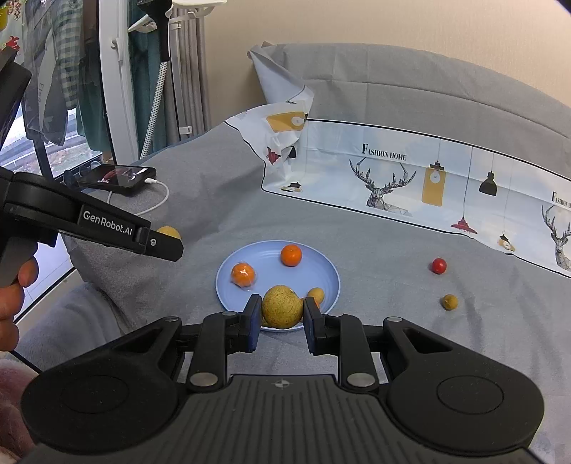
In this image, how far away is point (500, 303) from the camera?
1.223 feet

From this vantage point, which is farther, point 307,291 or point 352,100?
point 352,100

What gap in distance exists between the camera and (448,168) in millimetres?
607

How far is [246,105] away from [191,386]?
3.634ft

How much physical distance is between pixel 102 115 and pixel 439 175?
2099 mm

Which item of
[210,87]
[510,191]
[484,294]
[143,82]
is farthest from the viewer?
[210,87]

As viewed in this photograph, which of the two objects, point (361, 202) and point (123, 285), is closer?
point (123, 285)

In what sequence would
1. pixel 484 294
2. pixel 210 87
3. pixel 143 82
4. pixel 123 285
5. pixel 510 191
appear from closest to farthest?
pixel 123 285, pixel 484 294, pixel 510 191, pixel 143 82, pixel 210 87

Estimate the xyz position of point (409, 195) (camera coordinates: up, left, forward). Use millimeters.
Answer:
(122, -346, 675)

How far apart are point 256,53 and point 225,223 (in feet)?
1.888

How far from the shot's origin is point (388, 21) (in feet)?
1.928

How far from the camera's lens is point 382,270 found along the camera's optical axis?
473 mm

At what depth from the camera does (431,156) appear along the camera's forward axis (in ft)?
2.034

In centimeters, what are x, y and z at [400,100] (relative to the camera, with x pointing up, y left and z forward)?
(37.2, -31.5, 60.0)

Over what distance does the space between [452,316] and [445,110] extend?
20.65 inches

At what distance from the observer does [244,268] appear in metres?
0.420

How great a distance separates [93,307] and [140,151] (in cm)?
89.1

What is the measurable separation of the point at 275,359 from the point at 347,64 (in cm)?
73.8

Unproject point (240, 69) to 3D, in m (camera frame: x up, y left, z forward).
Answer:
(0.686, 0.173, 0.912)

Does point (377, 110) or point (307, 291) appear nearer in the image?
point (307, 291)

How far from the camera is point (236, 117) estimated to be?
648mm

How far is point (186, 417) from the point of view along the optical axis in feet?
0.141

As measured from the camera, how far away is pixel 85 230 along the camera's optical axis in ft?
0.318
